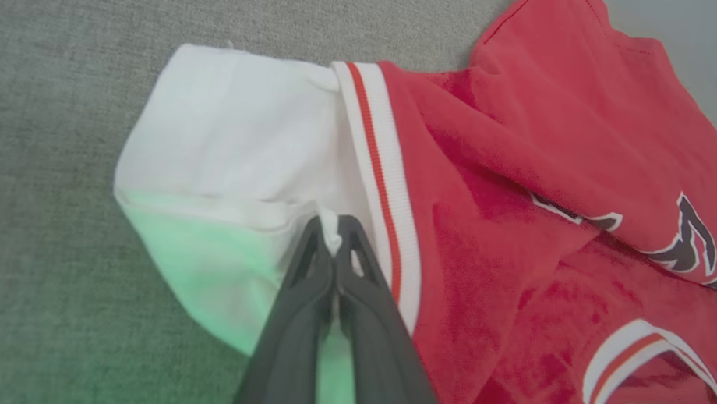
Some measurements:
Q: Which of the spot at pixel [118, 282] and the spot at pixel [695, 308] is at the greater distance from the camera?
1) the spot at pixel [695, 308]
2) the spot at pixel [118, 282]
A: 1
Q: Which of the spot at pixel [685, 384] and the spot at pixel [203, 349] is at the greater distance from the camera?
1) the spot at pixel [685, 384]
2) the spot at pixel [203, 349]
A: 1
Q: Which of the spot at pixel [248, 37] and the spot at pixel [125, 75] is at the greater distance from the camera?
1) the spot at pixel [248, 37]
2) the spot at pixel [125, 75]
A: 1
Q: Find the distance between the spot at pixel [563, 259] and the camera.
1) 0.086 metres
2) 0.025 metres
3) 0.047 metres
4) 0.159 metres
A: 4
Q: I'd like to know the distance between the spot at pixel [125, 75] and the spot at pixel [685, 384].
1) 0.063 metres
2) 0.251 metres
3) 0.158 metres
4) 0.100 metres
A: 2
